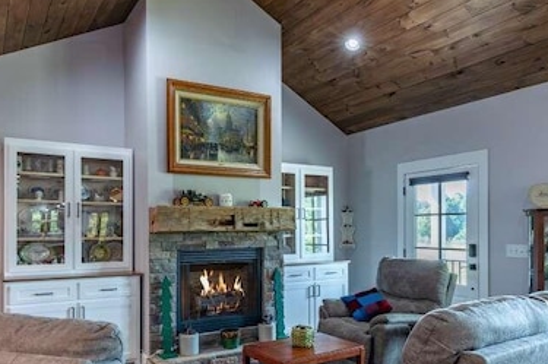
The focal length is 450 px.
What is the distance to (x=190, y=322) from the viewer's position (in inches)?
167

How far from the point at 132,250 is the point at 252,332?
4.94 feet

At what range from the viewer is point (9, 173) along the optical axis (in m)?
3.75

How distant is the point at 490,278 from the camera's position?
5.14 meters

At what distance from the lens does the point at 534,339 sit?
1792mm

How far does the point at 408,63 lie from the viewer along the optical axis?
5084 mm

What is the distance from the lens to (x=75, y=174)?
4.09 m

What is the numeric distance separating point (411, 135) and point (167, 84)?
324cm

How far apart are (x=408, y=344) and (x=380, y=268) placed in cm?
314

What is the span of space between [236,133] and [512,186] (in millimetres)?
2906

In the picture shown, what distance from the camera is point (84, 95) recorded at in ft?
14.7

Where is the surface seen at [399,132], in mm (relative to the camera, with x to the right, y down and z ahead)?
(1582, -615, 6165)

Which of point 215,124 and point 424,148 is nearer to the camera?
point 215,124

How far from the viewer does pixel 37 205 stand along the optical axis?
401cm

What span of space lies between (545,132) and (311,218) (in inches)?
101

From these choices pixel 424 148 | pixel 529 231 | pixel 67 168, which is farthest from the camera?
pixel 424 148

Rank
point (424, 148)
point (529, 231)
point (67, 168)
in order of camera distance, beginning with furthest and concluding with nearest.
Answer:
point (424, 148) → point (529, 231) → point (67, 168)

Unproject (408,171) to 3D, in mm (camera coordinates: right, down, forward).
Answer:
(1669, -105, 6025)

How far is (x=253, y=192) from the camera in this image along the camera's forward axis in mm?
4808

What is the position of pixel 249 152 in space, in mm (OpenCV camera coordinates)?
(-282, -300, 4818)

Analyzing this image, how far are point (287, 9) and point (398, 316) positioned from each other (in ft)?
10.7

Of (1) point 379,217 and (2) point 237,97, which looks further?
(1) point 379,217

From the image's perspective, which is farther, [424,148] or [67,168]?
[424,148]
